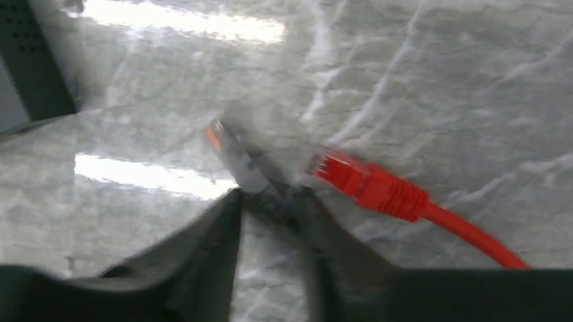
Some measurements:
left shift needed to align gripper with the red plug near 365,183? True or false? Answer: False.
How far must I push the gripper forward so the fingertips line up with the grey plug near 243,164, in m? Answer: About 0.007 m.
